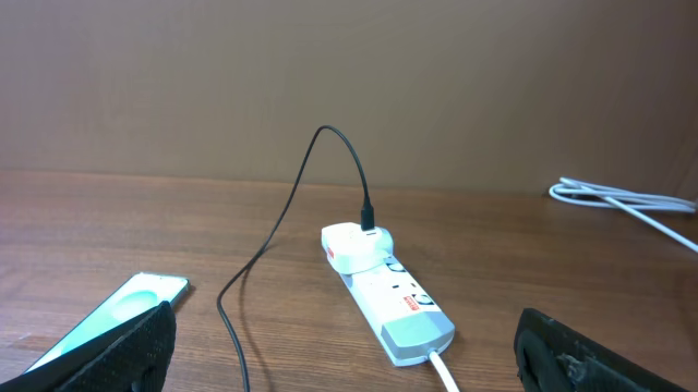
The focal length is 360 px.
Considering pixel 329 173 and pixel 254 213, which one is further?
pixel 329 173

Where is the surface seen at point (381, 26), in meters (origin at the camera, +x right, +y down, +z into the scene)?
(0.055, -0.262, 0.547)

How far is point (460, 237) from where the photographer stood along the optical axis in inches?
19.52

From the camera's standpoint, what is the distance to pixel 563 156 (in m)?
0.615

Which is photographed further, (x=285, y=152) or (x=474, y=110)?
(x=285, y=152)

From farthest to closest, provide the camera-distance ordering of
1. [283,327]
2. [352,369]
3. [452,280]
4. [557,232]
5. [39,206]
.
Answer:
1. [39,206]
2. [557,232]
3. [452,280]
4. [283,327]
5. [352,369]

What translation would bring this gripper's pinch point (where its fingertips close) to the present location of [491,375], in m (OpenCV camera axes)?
(0.124, 0.118, 0.202)

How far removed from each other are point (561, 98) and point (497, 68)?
11.9 cm

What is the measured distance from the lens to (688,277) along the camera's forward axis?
0.427 metres

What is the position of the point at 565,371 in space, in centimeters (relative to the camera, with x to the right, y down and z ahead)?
(4.7, 3.8, 7.4)

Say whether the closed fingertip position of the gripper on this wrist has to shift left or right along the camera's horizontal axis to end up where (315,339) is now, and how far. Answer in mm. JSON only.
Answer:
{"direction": "left", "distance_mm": 28}

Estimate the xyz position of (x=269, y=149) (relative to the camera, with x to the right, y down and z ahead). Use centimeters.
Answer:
(-13.8, -8.3, 64.7)

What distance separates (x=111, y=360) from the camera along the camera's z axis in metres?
0.070

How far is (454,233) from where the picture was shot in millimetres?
508

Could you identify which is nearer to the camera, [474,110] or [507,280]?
[507,280]

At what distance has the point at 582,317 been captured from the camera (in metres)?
0.361

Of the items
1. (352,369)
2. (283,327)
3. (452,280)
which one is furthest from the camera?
(452,280)

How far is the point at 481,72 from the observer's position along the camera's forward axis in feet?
1.856

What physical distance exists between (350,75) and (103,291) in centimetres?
45.3

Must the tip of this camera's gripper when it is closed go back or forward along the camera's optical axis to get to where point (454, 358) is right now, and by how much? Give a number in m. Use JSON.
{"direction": "forward", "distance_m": 0.216}

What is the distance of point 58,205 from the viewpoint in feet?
1.842

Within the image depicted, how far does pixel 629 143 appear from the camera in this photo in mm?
596

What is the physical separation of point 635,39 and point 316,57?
0.487 meters

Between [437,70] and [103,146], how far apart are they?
24.73 inches

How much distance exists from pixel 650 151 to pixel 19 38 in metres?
1.091

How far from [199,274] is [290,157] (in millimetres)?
299

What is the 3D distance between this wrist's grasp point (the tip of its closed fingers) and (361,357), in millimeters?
242
